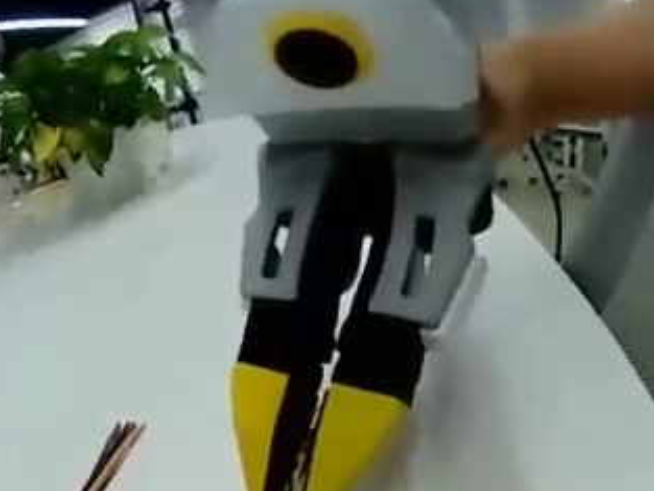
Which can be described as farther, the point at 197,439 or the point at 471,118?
the point at 197,439

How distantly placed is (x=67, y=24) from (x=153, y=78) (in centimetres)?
541.6

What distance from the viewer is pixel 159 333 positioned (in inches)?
11.02

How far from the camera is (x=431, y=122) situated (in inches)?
5.21

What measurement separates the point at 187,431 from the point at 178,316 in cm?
12.0

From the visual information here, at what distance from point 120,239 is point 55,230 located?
244mm

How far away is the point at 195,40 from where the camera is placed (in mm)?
5097

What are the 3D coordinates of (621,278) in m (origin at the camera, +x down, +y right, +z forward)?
(0.009, 0.217, 0.274)

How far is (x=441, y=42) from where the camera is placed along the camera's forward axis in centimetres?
10.7

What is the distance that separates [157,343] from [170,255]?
157 mm

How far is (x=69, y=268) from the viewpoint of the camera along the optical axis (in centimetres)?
44.1

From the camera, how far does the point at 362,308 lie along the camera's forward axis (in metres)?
0.130

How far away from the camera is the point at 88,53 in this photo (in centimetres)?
59.2

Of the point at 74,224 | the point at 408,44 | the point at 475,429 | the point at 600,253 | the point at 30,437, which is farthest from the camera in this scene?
the point at 74,224

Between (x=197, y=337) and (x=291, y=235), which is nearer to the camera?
(x=291, y=235)

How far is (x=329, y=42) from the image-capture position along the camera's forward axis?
4.38 inches

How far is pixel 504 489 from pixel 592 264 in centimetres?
22.3

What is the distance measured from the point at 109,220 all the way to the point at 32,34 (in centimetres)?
564.1

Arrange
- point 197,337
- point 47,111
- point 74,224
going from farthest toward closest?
point 74,224
point 47,111
point 197,337

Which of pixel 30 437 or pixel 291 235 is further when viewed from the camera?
pixel 30 437

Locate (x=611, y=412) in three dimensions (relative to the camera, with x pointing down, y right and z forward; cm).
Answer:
(6.8, 13.8, 16.8)

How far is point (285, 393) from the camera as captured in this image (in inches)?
5.01

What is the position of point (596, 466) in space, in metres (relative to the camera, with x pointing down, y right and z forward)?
(0.082, 0.117, 0.143)
